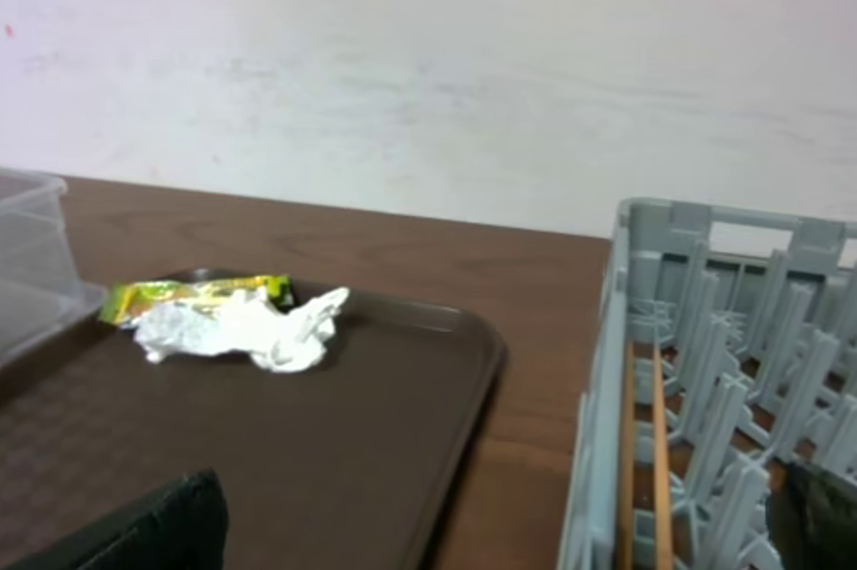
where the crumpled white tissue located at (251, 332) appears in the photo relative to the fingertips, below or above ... Above.
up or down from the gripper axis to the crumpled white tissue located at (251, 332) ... Down.
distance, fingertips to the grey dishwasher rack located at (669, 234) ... 14.9 in.
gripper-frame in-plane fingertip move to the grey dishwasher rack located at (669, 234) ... Right: 5.4 in, down: 2.2 in.
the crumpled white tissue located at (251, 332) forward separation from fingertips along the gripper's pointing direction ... 10.8 in.
